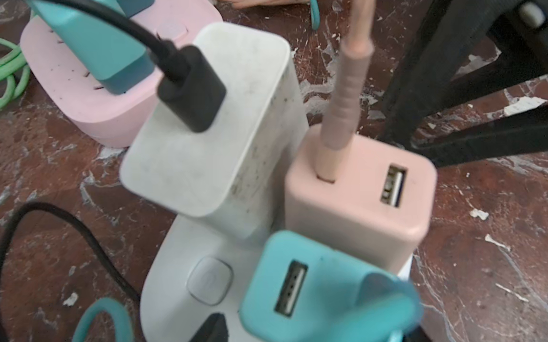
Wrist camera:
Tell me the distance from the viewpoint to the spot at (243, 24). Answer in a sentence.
The depth of the spot at (243, 24) is 22.4 cm.

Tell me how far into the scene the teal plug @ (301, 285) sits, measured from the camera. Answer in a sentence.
Along the camera's viewing axis, the teal plug @ (301, 285) is 8.5 cm out.

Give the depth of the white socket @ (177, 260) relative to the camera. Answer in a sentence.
Looking through the camera, the white socket @ (177, 260) is about 13.7 cm away.

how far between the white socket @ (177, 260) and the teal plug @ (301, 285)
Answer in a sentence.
Measured in 3D, the distance from the white socket @ (177, 260) to the teal plug @ (301, 285) is 6.9 cm.

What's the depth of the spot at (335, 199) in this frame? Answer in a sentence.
The image puts the spot at (335, 199) at a depth of 8.5 cm.

